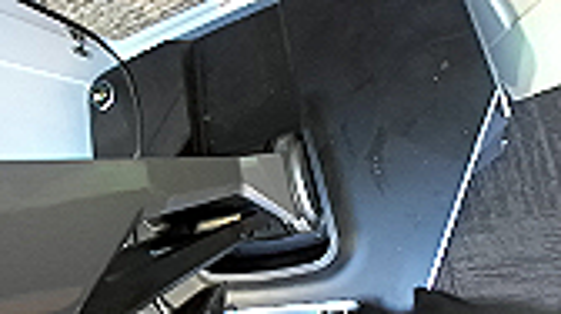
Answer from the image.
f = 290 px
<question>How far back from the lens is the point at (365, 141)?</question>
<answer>About 38 cm from the camera.</answer>
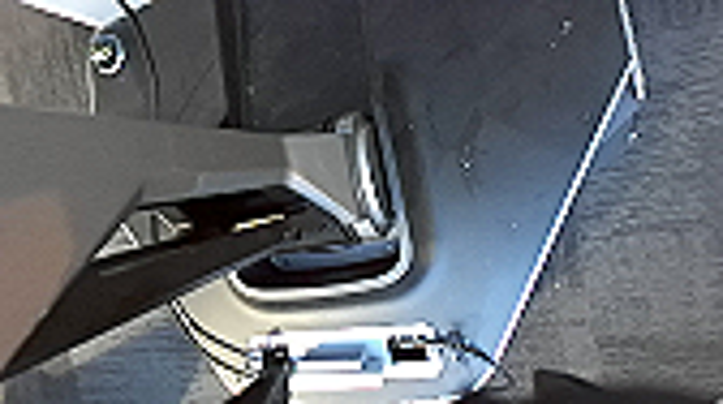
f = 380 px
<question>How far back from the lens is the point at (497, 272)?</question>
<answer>About 37 cm from the camera.</answer>
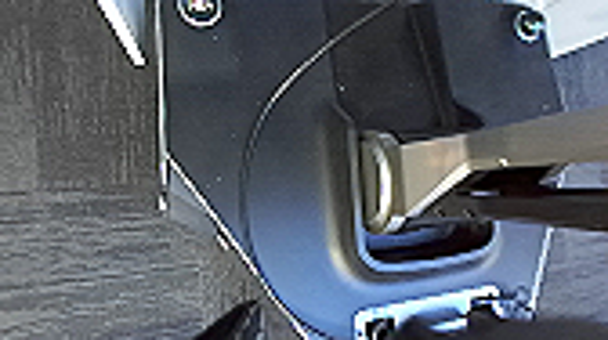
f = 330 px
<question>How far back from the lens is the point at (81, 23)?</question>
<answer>About 67 cm from the camera.</answer>
